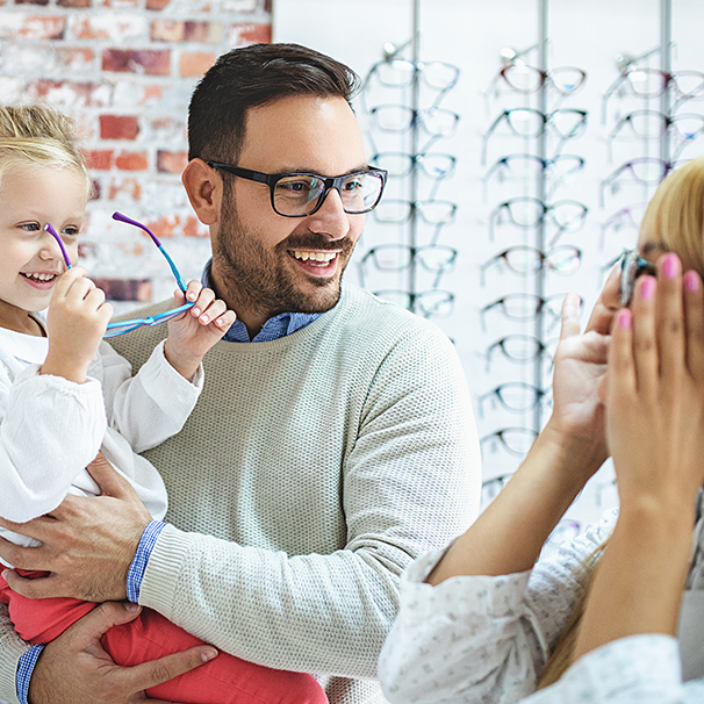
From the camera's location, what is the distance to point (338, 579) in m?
1.11

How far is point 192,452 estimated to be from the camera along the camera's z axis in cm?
139

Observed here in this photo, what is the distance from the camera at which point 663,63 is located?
2824 mm

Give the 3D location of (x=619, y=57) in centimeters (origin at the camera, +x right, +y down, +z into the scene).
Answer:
(112, -123, 280)

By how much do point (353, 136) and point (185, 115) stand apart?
1335mm

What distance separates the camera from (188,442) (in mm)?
1408

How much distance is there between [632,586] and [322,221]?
3.20 feet

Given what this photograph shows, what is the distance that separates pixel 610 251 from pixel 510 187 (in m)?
0.51

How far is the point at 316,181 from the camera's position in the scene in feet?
4.63

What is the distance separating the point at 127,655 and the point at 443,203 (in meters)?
2.13

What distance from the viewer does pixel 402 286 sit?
2.79 m

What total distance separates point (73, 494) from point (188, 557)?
244 mm

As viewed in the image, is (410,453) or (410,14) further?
(410,14)

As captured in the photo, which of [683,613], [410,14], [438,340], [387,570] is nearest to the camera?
[683,613]

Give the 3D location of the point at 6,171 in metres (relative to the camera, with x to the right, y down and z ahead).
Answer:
(-0.61, -0.32, 1.19)

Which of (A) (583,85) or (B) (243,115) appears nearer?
(B) (243,115)

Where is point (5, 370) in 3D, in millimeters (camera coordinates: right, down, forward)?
(-602, 31, 1163)

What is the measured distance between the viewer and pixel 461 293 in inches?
111

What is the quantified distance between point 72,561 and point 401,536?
0.56 m

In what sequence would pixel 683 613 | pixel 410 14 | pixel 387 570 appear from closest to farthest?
pixel 683 613 → pixel 387 570 → pixel 410 14

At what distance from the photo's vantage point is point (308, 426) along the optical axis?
1.35 metres

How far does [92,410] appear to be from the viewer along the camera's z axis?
1012 millimetres

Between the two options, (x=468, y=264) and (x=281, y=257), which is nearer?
(x=281, y=257)
